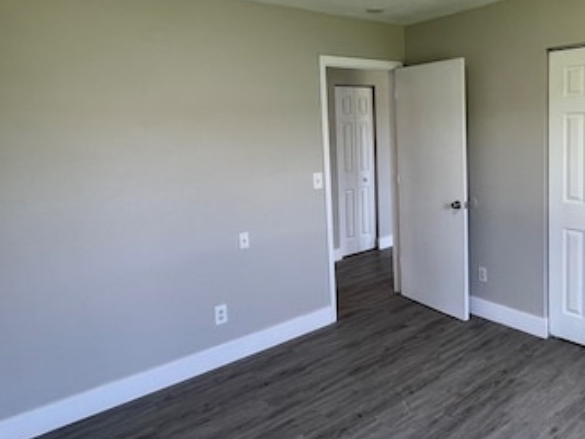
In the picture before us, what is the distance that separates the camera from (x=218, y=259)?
10.7 feet

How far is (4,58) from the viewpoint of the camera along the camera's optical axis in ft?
8.23

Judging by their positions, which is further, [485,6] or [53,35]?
[485,6]

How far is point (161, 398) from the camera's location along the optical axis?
3.08 metres

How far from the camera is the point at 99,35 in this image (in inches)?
106

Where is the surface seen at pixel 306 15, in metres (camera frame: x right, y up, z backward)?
(0.12, 1.50, -3.30)

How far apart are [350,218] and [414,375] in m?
2.88

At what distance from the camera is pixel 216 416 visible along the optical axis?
9.32 feet

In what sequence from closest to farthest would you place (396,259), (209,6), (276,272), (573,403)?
(573,403)
(209,6)
(276,272)
(396,259)

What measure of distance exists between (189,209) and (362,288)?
2.03 m

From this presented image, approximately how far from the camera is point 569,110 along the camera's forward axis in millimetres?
2686

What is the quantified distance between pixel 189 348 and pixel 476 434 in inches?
70.2

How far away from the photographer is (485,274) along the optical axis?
3518 mm

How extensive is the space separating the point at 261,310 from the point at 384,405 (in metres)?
1.12

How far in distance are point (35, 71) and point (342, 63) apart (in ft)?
6.49

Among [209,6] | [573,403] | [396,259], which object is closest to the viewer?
[573,403]

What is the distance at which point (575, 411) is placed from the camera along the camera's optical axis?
7.85 feet

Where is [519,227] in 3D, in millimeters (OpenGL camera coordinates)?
(1653, -62, -3184)

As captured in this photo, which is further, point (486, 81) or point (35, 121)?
point (486, 81)

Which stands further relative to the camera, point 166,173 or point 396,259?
point 396,259

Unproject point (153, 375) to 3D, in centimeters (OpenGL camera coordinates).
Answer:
(-76, -89, -314)

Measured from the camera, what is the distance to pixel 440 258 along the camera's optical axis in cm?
370

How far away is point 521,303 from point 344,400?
1491mm
